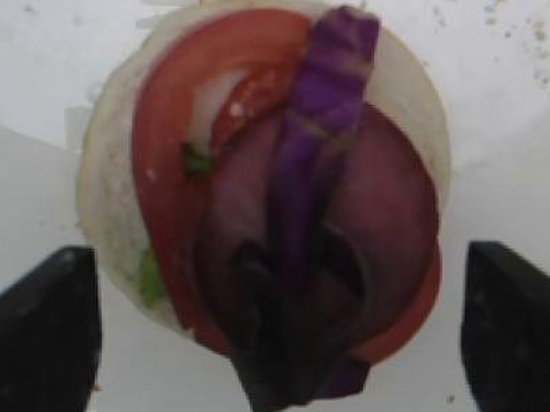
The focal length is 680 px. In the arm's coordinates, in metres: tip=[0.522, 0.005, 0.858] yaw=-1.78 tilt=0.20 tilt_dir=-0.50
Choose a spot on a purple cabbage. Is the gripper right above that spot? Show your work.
Purple cabbage: at (306, 282)
Where the gripper would land: (274, 246)
Error right in the image ~ 0.007 m
Error up in the image ~ -0.008 m
Image right, in the arm's axes = (cos(yaw), sin(yaw)) = (cos(-1.78), sin(-1.78)) = (-0.208, -0.978)
Image up, in the arm's axes = (-sin(yaw), cos(yaw)) = (0.978, -0.208)
Move = error right * image right + error up * image up = 0.007 * (-0.208, -0.978) + (-0.008) * (0.978, -0.208) = (-0.009, -0.005) m
New position = tip + move = (0.522, 0.005) + (-0.009, -0.005) = (0.513, 0.000) m
Distance to move = sqrt((-0.009)**2 + (-0.005)**2) = 0.010 m
Lined up (within 0.02 m)? 0.010 < 0.02, so yes
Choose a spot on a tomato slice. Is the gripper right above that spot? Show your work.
Tomato slice: at (263, 91)
Where the gripper would land: (274, 246)
Error right in the image ~ -0.002 m
Error up in the image ~ 0.031 m
Image right, in the arm's axes = (cos(yaw), sin(yaw)) = (cos(-1.78), sin(-1.78)) = (-0.208, -0.978)
Image up, in the arm's axes = (-sin(yaw), cos(yaw)) = (0.978, -0.208)
Move = error right * image right + error up * image up = -0.002 * (-0.208, -0.978) + 0.031 * (0.978, -0.208) = (0.031, -0.004) m
New position = tip + move = (0.522, 0.005) + (0.031, -0.004) = (0.553, 0.001) m
Distance to move = sqrt(0.031**2 + (-0.004)**2) = 0.031 m
Lined up (within 0.02 m)? 0.031 >= 0.02, so no
